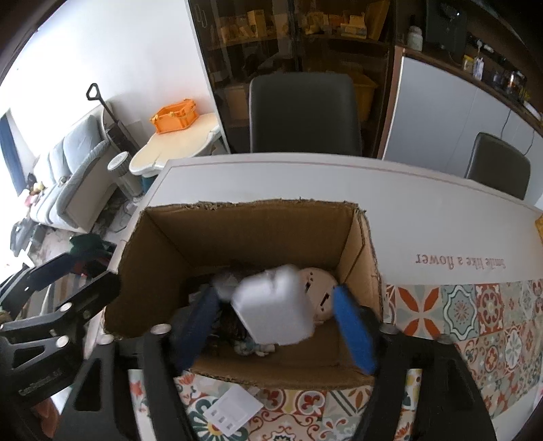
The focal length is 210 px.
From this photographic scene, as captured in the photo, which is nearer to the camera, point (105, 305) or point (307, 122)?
point (105, 305)

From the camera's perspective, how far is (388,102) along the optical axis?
2.287 ft

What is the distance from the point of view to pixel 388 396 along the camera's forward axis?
4.0 cm

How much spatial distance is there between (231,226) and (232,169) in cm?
28.5

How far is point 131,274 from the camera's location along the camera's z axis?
182 mm

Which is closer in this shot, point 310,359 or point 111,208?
point 310,359

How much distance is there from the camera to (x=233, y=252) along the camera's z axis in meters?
0.265

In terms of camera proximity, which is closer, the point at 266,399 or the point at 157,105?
the point at 266,399

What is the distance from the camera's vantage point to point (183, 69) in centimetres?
96.4

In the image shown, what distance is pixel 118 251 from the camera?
1.204 ft

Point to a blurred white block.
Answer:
[274, 305]

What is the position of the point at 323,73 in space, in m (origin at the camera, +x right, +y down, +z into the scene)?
(0.169, -0.552, 0.551)

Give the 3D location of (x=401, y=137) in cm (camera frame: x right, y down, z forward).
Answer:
(57.0, -43.2, 74.2)

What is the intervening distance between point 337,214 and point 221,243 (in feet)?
0.462

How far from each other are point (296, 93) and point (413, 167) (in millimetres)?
452

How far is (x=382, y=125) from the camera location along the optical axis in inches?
32.96

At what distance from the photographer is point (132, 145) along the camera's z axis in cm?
132.4

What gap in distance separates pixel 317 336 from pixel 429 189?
392mm

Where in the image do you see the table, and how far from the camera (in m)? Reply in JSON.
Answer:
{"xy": [424, 216], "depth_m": 0.332}
